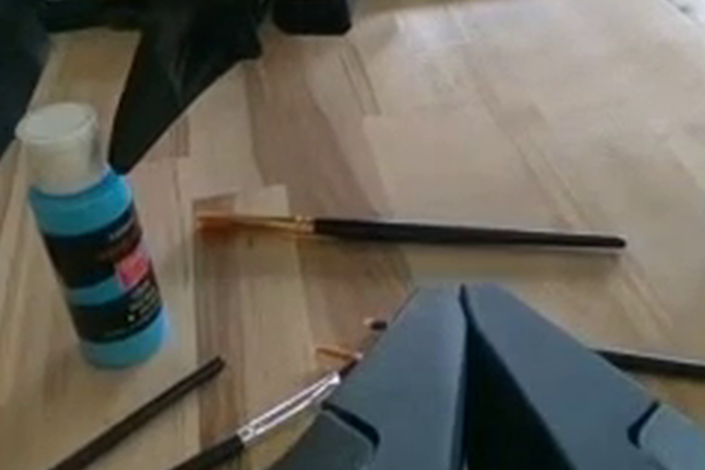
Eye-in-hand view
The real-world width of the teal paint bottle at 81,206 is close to 0.03 metres.
